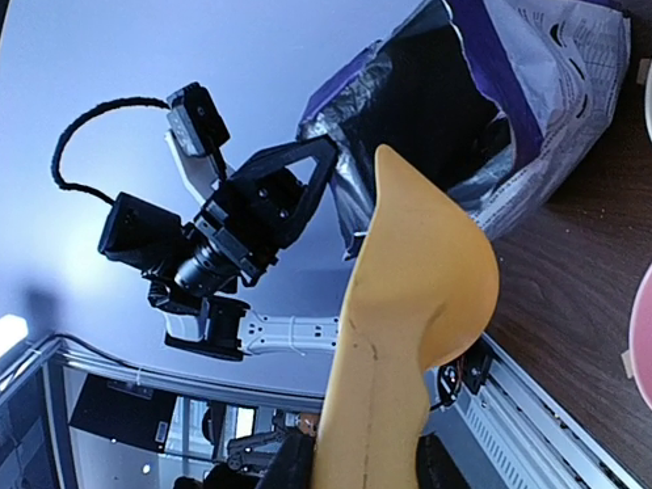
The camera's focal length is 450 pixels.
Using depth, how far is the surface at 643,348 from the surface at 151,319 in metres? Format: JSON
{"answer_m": 0.79}
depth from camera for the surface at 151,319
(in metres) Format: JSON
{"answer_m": 0.81}
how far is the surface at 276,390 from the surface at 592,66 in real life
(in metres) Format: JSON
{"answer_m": 0.79}
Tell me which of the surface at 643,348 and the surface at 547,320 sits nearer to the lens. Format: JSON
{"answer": "surface at 643,348"}
